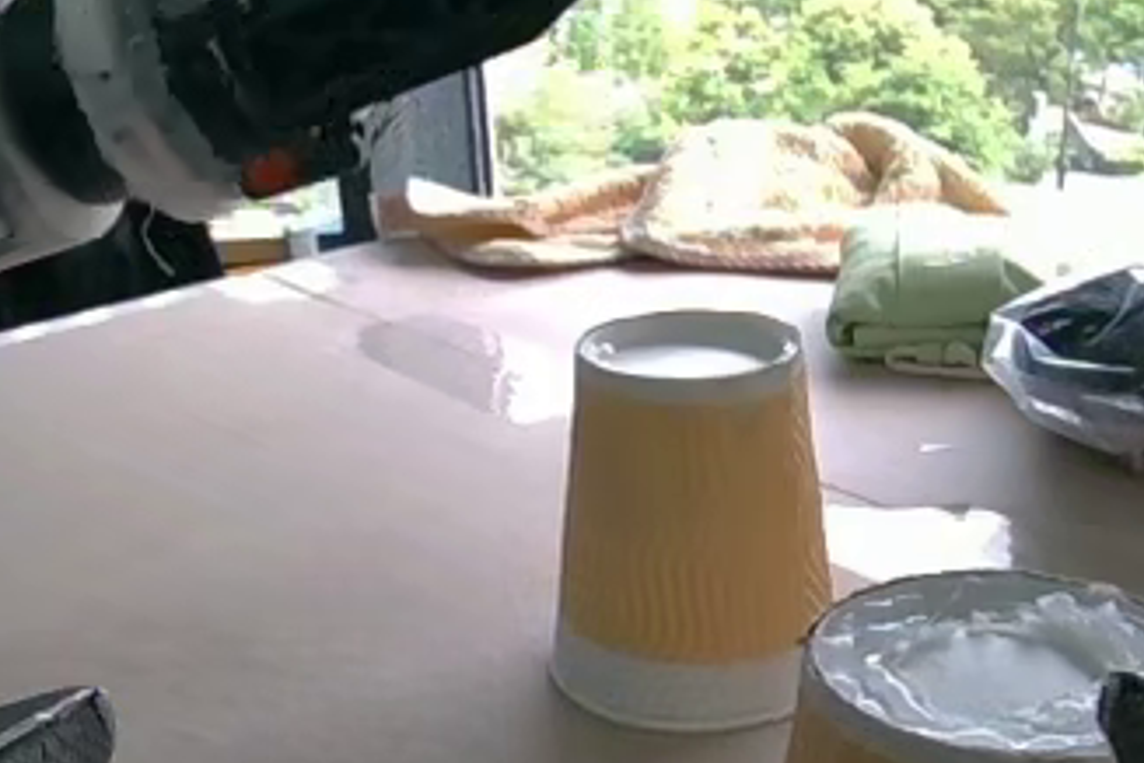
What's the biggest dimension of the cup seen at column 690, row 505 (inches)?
At full length, the cup seen at column 690, row 505 measures close to 3.9 in.
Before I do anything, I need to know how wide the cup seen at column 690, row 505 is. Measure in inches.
Width-wise, the cup seen at column 690, row 505 comes in at 2.4 in.
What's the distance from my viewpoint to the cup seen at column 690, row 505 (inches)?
From the lens, the cup seen at column 690, row 505 is about 12.4 in away.
